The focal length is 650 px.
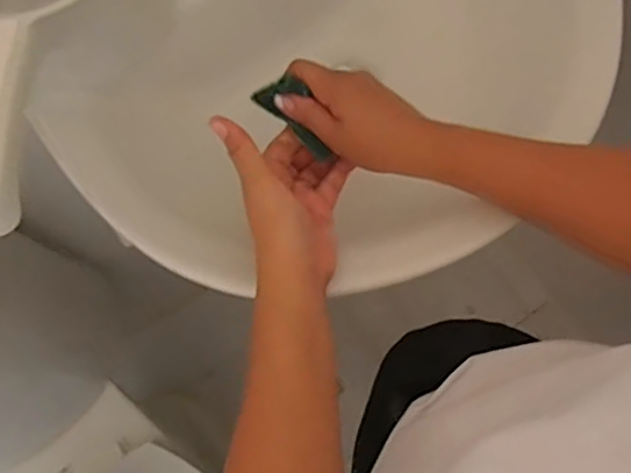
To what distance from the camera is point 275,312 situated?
401 millimetres

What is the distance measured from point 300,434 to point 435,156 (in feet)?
0.660

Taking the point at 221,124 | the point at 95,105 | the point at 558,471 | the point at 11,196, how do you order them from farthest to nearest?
the point at 95,105, the point at 221,124, the point at 11,196, the point at 558,471

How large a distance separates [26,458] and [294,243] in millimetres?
723

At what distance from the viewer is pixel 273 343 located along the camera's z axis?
1.269ft

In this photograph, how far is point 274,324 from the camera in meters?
0.395

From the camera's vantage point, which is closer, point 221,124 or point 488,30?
point 221,124

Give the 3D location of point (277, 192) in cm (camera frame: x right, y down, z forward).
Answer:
(-2.3, -2.8, 41.9)

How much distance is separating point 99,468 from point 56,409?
0.359 feet

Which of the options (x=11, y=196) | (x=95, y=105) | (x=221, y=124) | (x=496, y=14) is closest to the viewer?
(x=11, y=196)

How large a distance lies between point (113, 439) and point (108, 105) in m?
0.612

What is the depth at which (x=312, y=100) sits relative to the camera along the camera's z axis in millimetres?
465

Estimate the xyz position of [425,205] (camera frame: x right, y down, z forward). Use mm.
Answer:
(80, -23, 465)

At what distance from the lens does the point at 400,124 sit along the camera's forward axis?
0.448 metres

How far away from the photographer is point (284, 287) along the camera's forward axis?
16.02 inches

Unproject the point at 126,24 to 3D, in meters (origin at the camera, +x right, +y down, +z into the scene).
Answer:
(-0.145, -0.165, 0.526)

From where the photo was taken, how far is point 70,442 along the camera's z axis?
96.4cm

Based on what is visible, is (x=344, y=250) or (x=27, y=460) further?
(x=27, y=460)

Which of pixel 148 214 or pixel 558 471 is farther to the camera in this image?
pixel 148 214

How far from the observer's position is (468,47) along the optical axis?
575 mm

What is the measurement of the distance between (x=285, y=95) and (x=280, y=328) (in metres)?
0.171

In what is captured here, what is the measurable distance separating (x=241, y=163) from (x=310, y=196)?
0.070m

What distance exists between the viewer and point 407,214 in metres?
0.468
